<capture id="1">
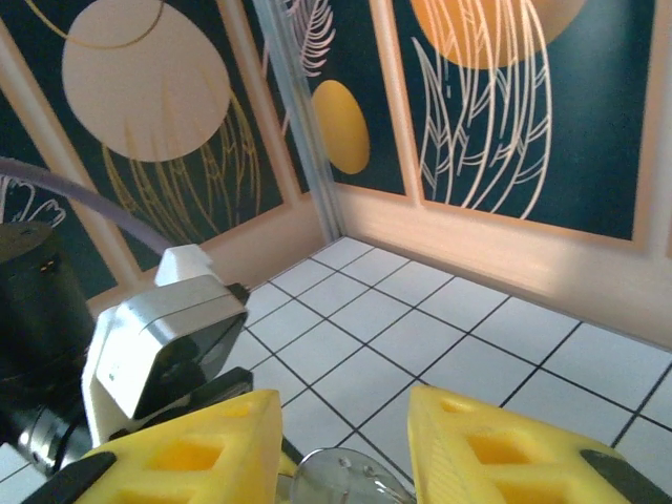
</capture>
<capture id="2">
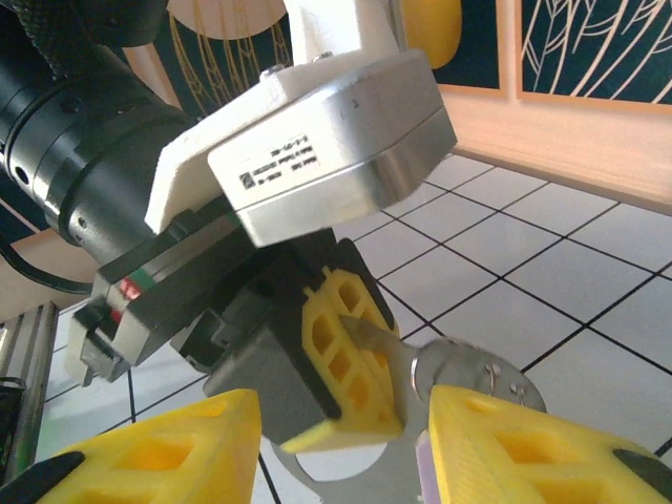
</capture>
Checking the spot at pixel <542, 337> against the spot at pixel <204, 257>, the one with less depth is the spot at pixel <204, 257>.
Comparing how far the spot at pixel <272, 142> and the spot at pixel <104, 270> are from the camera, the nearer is the spot at pixel <272, 142>.
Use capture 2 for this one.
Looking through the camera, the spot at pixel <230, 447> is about 7.1cm away.
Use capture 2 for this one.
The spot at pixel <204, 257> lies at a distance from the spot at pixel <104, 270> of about 2.4cm.
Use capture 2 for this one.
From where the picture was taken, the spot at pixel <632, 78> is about 45.4cm away.
